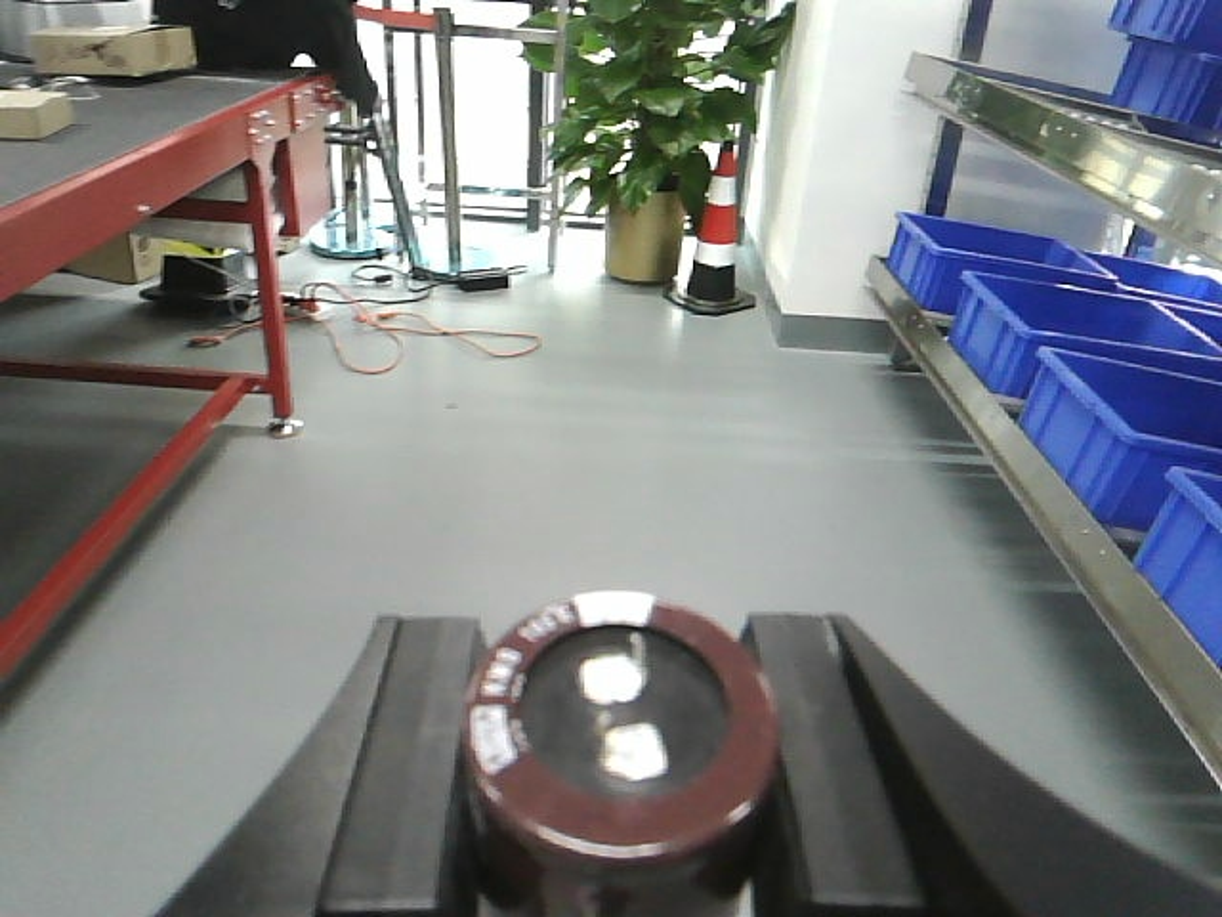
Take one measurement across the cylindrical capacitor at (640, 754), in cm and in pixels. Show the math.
Real span: about 3.0 cm
Edges: (464, 754), (776, 754)
Span in the image = 776 - 464 = 312 px
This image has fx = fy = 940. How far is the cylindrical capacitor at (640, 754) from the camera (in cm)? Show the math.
Depth = focal length * real span / span in the image = 940 * 3.0 / 312 = 9.0 cm
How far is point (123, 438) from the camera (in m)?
2.224
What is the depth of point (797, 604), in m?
1.803
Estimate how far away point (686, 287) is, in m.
3.210
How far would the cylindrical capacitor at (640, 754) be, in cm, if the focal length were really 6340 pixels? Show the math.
Depth = focal length * real span / span in the image = 6340 * 3.0 / 312 = 61.0 cm
